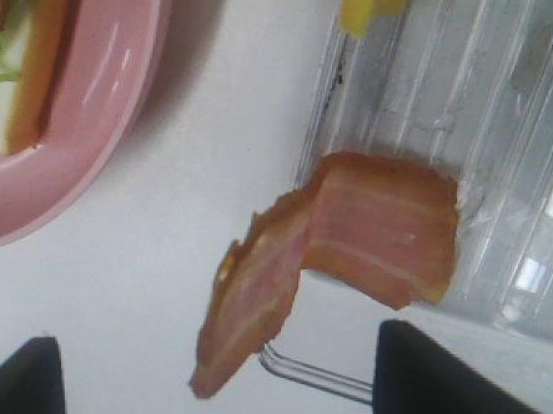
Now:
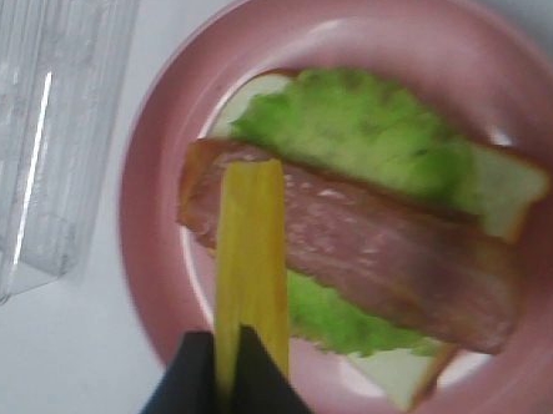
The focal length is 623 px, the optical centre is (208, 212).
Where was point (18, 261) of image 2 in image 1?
out of view
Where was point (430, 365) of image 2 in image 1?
[17, 95]
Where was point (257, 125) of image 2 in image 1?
out of view
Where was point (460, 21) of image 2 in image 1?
out of view
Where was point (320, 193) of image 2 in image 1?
out of view
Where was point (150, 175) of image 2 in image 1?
out of view
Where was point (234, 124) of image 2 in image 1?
out of view
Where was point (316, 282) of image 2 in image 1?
out of view
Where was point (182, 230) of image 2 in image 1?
out of view
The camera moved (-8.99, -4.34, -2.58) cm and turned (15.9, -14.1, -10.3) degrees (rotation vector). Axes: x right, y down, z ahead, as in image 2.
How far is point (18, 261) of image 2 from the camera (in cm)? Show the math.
Same point in image 1: out of view, so can't triangulate
Estimated depth ≈ 37.8 cm
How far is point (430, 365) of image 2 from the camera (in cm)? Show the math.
Same point in image 1: (17, 95)
Lens distortion: small
Without the rotation = (17, 95) rotated by (-15.9, 14.1, 10.3) degrees = (185, 254)
Disparity in x = 185 - 430 = -245 px
Pixels from centre = 185 - 208 = -23 px
Depth = (focal length * move right - pixels from centre * move ahead) / disparity = (623 * (-8.99) - (-23) * (-2.58)) / (-245) = (-5600.77 - 59.34) / (-245) = -5660.11 / (-245) = 23.1 cm
